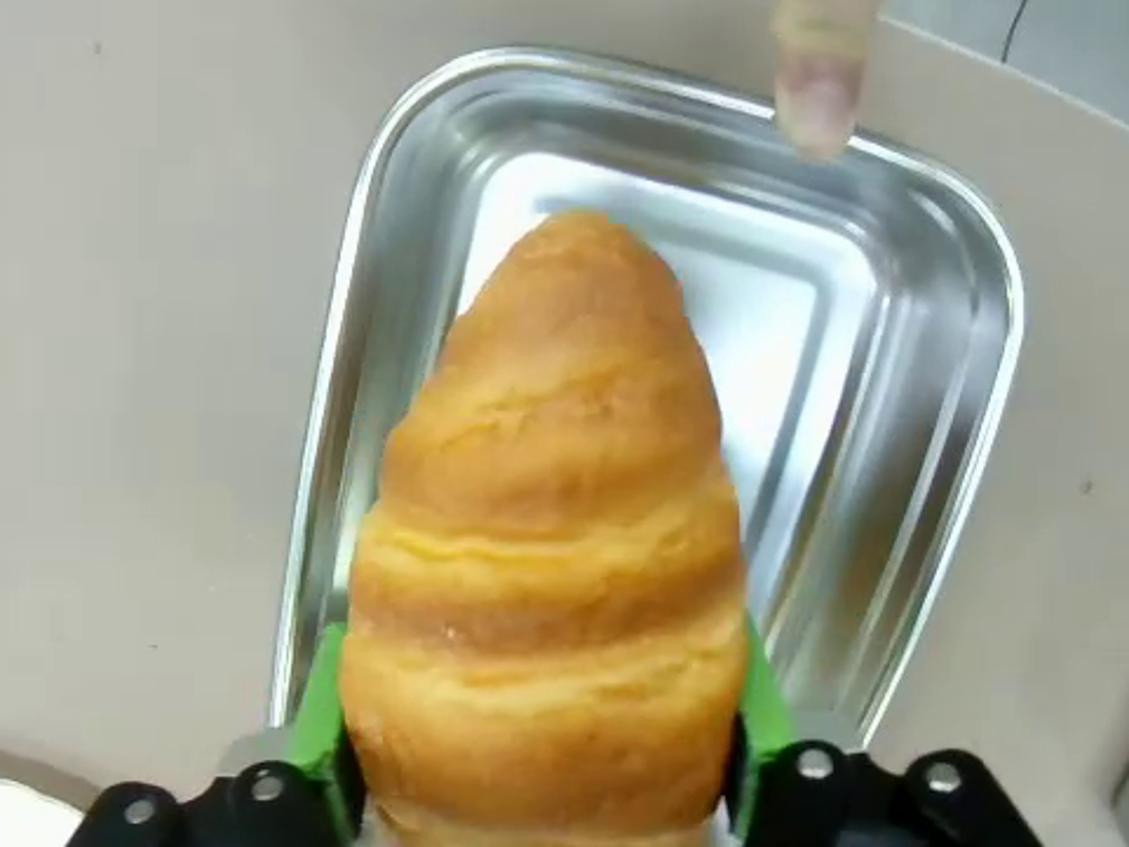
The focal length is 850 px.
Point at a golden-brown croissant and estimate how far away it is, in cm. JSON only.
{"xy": [548, 599], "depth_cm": 10.2}
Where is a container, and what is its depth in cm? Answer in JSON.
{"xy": [918, 437], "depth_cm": 16.8}
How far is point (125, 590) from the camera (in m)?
0.239
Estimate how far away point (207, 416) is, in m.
0.220
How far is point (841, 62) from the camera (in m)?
0.121
